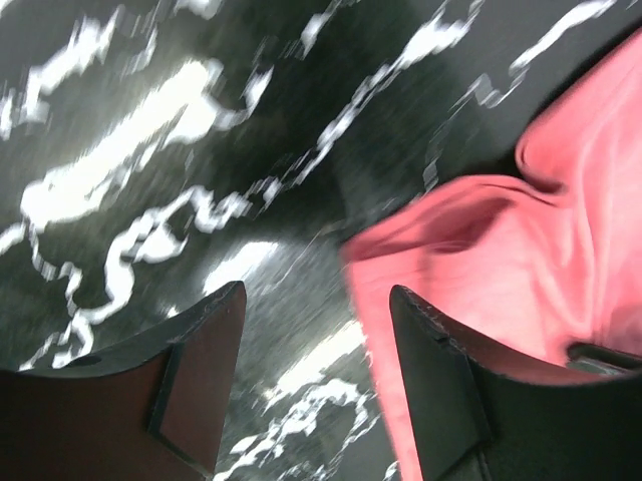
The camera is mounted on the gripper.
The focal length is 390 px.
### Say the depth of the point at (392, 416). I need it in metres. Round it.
Around 0.25 metres.

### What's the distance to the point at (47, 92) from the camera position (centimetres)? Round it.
Around 16 centimetres.

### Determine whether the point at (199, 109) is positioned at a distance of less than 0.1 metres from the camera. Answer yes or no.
No.

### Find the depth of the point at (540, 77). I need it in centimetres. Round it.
Around 19 centimetres.

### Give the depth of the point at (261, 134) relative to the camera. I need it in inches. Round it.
Around 7 inches.

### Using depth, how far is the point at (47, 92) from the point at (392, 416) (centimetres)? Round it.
Around 25 centimetres.

